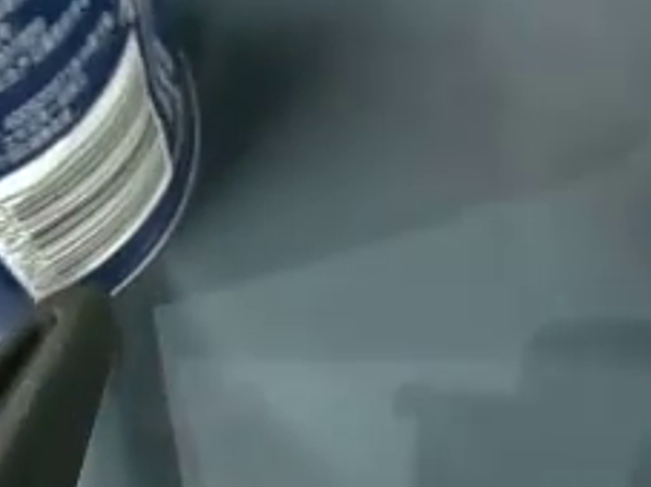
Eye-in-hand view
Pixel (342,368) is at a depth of 13.9 cm.
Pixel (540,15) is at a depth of 16.2 cm.
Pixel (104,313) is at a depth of 12.5 cm.
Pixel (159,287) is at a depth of 14.0 cm.
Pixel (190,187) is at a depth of 14.5 cm.
